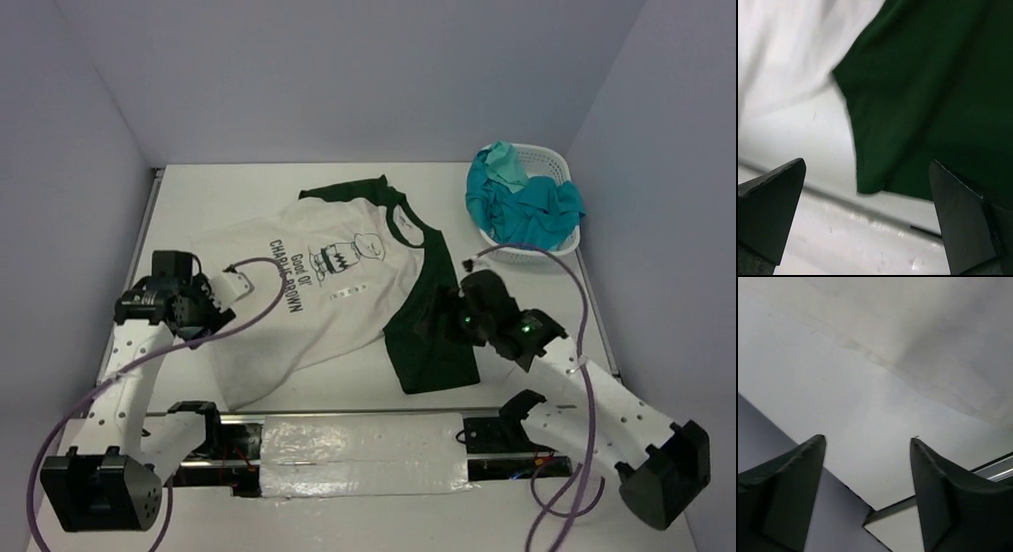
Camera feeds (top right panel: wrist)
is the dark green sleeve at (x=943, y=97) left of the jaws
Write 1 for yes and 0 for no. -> 0
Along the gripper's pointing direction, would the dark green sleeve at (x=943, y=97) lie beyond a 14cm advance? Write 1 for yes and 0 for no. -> 0
